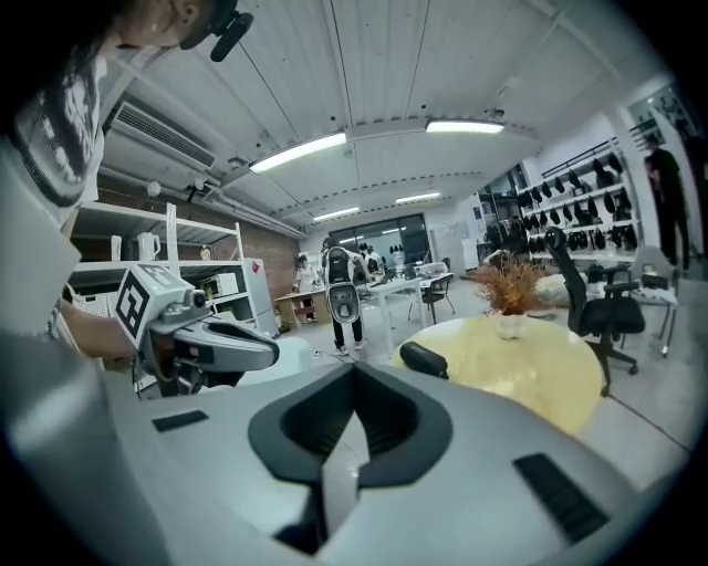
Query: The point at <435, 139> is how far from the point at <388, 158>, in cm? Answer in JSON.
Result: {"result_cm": 87.1}
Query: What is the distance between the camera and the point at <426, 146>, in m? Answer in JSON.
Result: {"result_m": 2.290}
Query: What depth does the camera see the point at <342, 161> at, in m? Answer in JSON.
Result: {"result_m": 2.517}
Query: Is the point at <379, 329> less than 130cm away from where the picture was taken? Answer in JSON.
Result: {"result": false}
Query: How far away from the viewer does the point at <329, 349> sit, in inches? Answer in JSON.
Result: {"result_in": 87.4}
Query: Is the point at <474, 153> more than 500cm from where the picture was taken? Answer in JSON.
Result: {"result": false}
